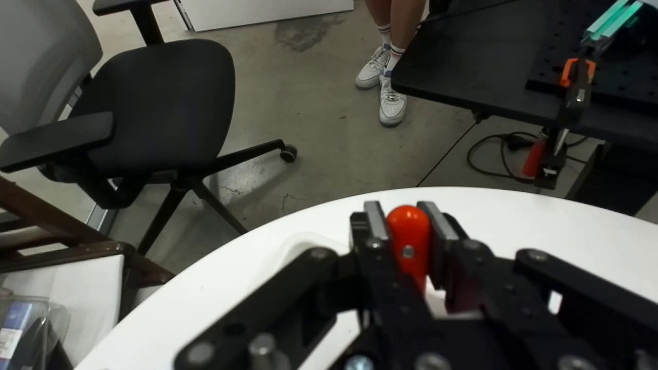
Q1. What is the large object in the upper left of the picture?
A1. An office chair

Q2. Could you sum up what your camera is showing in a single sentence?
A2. My black gripper is holding a rounded red-orange object above a white table, with an office chair, a black table and a person's legs in white sneakers beyond it.

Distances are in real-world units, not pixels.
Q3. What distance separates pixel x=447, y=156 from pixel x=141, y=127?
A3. ~1.01m

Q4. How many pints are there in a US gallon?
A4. There are 8 pints in a US gallon.

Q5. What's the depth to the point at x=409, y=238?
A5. ~0.15m

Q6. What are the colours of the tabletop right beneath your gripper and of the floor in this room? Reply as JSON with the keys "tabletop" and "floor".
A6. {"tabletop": "white", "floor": "grey"}

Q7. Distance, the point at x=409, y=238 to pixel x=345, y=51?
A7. ~1.83m

